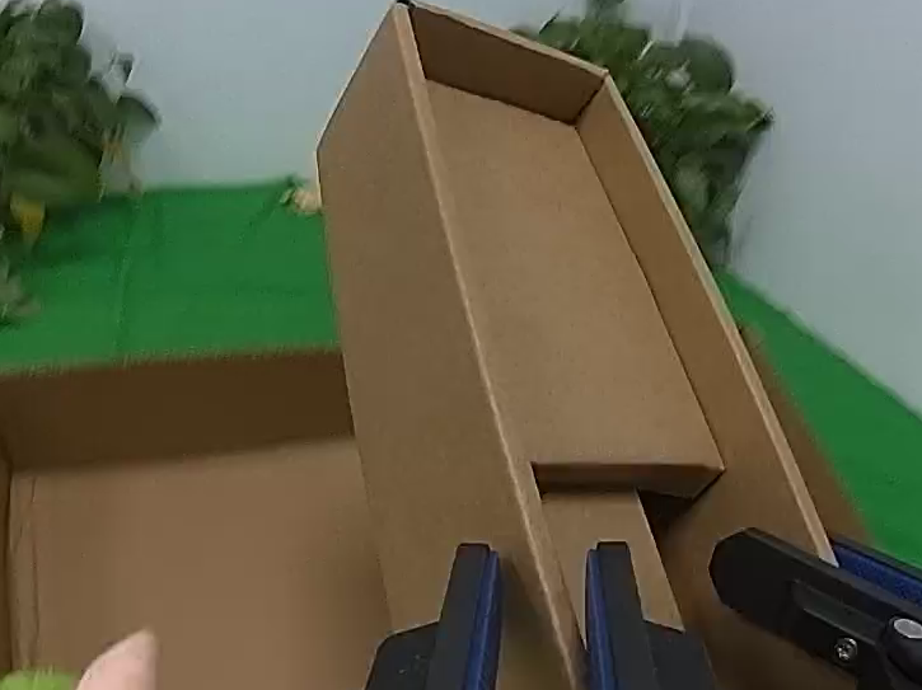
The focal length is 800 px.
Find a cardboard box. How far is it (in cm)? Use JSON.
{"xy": [552, 383], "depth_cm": 20.3}
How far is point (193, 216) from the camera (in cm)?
99.8
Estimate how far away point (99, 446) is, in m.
0.374
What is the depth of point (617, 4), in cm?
116.0
